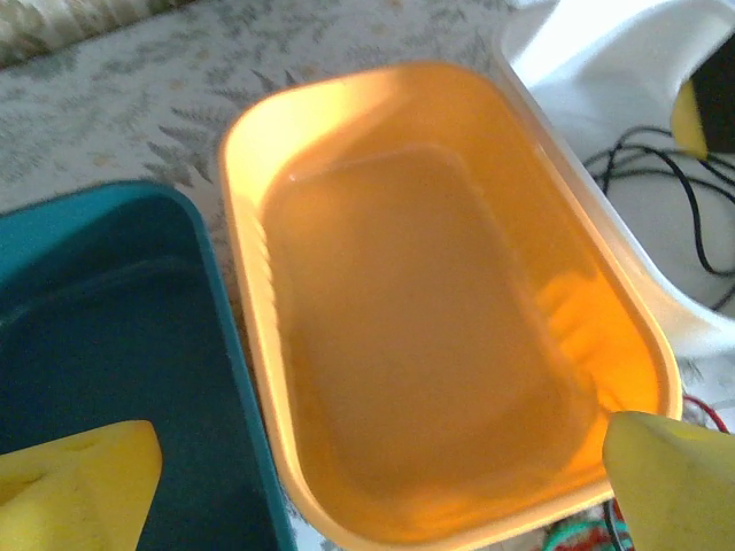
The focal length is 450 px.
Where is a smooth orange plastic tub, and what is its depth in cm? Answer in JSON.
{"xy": [450, 333], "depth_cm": 25.1}
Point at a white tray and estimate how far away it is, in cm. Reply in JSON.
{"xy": [593, 69], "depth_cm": 34.3}
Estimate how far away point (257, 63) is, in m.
0.372
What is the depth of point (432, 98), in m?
0.289
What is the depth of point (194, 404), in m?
0.237
